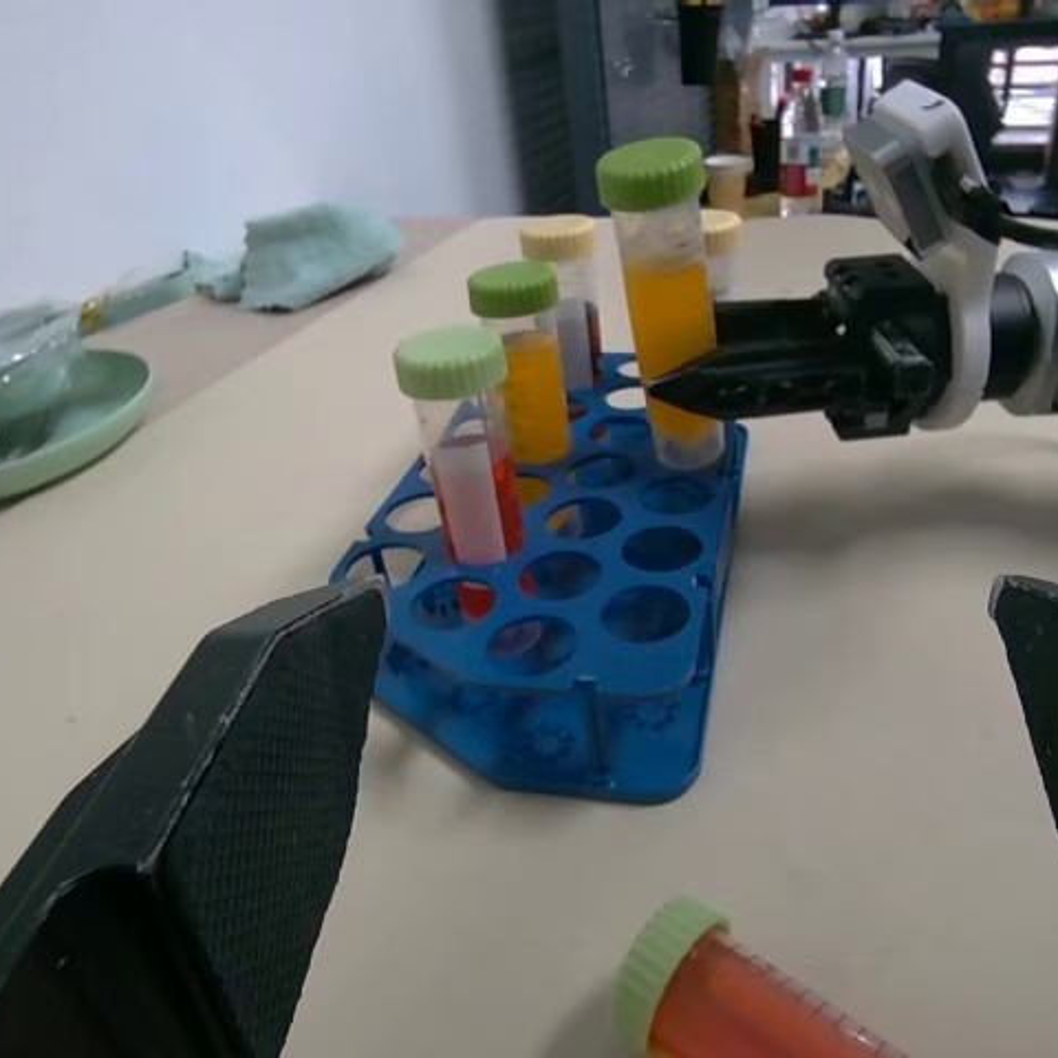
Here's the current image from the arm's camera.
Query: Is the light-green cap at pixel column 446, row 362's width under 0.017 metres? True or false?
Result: false
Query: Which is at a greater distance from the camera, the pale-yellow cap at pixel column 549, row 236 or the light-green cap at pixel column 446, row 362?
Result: the pale-yellow cap
